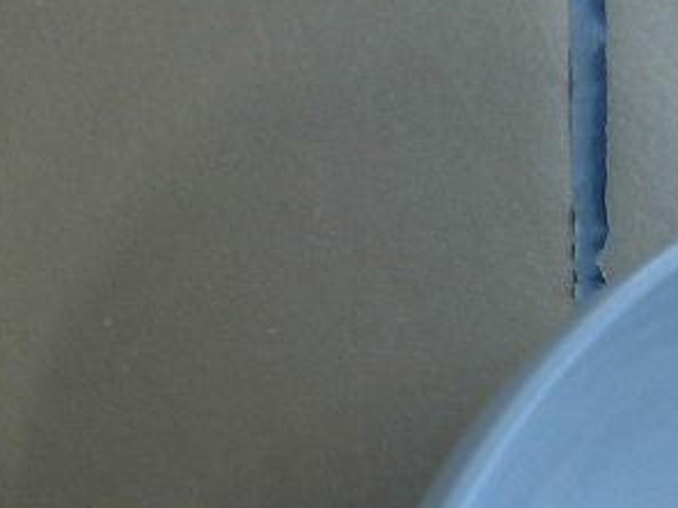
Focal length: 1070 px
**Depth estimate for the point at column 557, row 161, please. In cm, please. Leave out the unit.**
22.5

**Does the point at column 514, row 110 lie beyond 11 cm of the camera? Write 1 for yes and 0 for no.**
1

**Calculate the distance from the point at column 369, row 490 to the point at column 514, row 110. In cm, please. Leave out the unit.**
8.2

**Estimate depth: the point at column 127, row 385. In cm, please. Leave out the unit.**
18.0

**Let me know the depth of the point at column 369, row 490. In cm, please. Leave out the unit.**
20.1

